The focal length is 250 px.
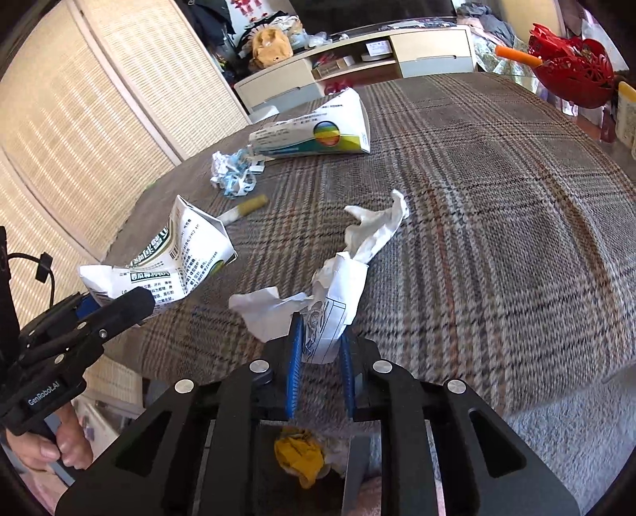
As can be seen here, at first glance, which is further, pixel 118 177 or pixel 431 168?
pixel 118 177

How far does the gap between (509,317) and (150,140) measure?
0.93m

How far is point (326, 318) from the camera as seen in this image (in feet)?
0.34

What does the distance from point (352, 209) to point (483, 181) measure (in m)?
0.11

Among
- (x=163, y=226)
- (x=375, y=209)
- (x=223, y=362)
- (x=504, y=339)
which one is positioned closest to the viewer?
(x=504, y=339)

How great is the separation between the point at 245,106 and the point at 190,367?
1.63 meters

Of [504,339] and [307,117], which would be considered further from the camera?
[307,117]

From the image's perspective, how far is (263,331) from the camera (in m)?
0.14

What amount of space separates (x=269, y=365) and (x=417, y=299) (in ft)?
0.29

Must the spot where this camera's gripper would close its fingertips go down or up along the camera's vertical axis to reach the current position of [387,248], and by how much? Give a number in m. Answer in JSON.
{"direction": "up", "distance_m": 0.045}

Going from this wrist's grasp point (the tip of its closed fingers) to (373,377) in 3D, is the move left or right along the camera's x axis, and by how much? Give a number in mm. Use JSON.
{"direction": "right", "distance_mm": 18}

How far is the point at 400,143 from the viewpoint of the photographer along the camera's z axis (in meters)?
0.22

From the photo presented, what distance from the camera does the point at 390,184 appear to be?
0.623 feet

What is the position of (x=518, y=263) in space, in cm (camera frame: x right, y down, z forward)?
(11.9, 0.1, 10.9)

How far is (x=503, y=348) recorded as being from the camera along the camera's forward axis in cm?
9.0

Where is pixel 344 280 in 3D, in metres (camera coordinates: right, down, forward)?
(0.012, 0.008, 0.105)

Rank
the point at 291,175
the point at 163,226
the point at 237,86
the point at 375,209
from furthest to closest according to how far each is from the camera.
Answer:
the point at 237,86 > the point at 163,226 > the point at 291,175 > the point at 375,209

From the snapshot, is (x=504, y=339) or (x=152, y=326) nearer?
(x=504, y=339)

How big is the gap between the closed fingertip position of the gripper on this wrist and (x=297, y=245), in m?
0.08

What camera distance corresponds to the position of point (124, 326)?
0.328 feet

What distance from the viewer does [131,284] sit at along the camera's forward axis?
0.12 metres

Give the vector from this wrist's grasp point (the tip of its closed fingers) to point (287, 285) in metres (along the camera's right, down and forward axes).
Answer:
(-0.021, -0.020, 0.039)

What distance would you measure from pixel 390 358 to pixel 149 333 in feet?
0.75

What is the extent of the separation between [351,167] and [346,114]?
5.5 centimetres

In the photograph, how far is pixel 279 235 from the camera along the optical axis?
8.04 inches

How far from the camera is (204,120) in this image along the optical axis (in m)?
0.78

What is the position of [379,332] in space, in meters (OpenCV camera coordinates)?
(0.032, 0.037, 0.121)
